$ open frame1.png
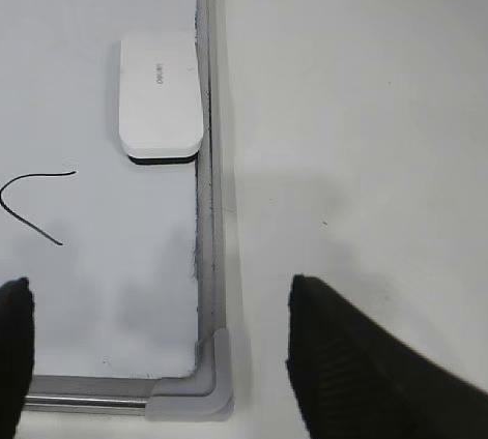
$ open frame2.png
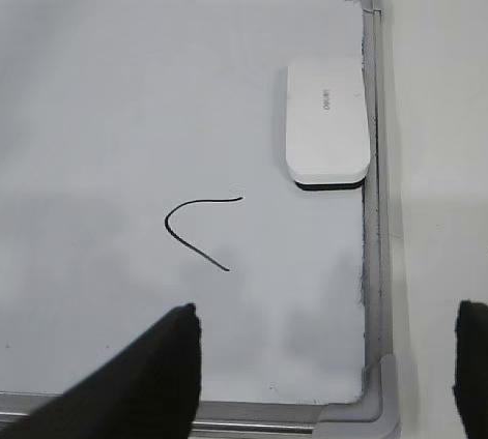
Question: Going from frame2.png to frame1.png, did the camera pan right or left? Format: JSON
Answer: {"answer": "right"}

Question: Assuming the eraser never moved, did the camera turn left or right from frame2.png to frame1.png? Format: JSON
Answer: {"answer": "right"}

